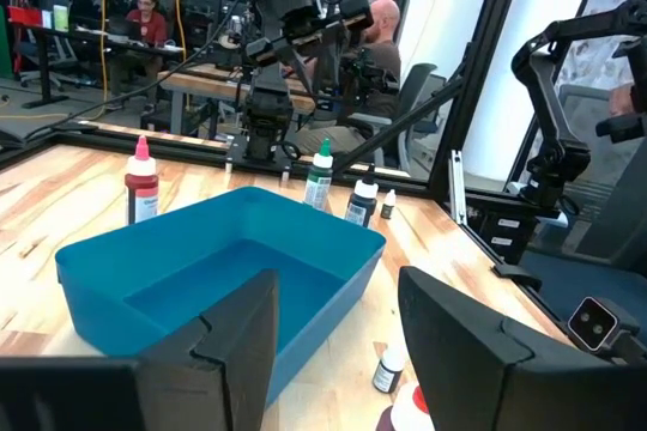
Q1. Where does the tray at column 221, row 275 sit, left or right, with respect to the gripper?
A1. My answer: left.

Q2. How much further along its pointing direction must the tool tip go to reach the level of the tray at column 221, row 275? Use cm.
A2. Around 27.1 cm forward.

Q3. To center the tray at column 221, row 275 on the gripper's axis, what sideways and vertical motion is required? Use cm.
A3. Shift 10.3 cm left and 14.2 cm down.

